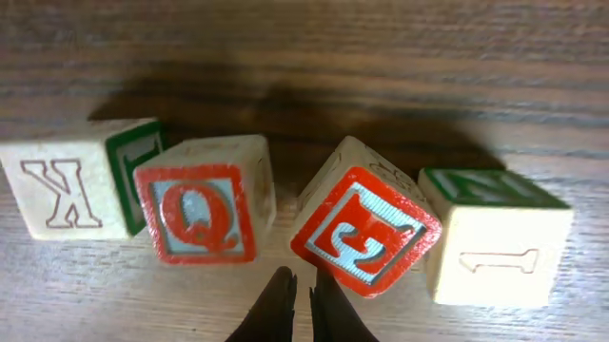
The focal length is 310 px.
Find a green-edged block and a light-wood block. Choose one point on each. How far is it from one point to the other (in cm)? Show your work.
Green-edged block: pixel (472, 186), depth ≈ 8.6 cm
Light-wood block: pixel (493, 257), depth ≈ 7.8 cm
Offset across the image ≈ 1.8 cm
Depth offset = 8.6 - 7.8 = 0.8 cm
Straight-line distance = √(offset across the image² + depth offset²) = √(1.8² + 0.8²) = 2.0 cm
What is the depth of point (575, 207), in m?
0.104
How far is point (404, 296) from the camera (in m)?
0.122
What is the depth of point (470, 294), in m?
0.082
